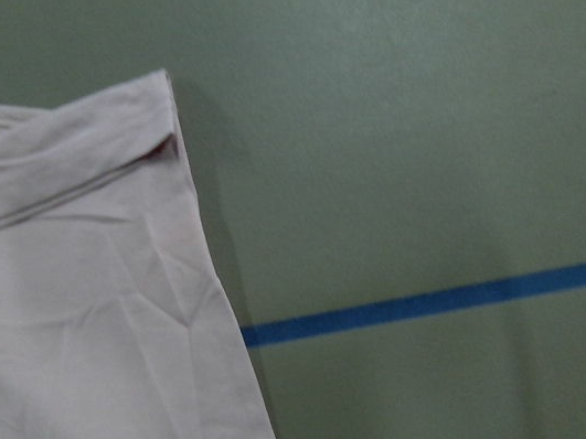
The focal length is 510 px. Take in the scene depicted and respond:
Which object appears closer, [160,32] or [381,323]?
[381,323]

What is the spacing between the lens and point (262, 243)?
23.0 cm

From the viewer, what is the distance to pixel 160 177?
23.3cm

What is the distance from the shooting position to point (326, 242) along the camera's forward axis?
0.750ft

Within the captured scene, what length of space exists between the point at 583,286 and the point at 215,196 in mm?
163

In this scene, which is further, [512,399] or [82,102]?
[82,102]

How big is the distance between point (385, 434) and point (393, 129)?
134mm

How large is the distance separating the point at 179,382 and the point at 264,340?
0.043 m

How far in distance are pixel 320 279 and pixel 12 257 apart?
0.476 feet

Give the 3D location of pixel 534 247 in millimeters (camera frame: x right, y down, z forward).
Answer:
(104, 12, 223)

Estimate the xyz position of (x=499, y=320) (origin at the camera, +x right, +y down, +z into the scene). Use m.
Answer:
(0.088, 0.043, 0.220)

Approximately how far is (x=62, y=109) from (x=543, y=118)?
219 millimetres

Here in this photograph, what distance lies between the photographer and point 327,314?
0.225m

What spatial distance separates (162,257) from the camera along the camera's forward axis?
23.0 cm

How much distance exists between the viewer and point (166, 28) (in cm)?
24.5

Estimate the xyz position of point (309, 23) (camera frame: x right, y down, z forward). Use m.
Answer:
(0.008, -0.091, 0.241)

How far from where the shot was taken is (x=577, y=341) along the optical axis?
0.713 ft

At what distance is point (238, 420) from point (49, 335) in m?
0.096

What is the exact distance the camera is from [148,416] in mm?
223

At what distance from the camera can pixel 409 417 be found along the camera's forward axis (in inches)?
8.61
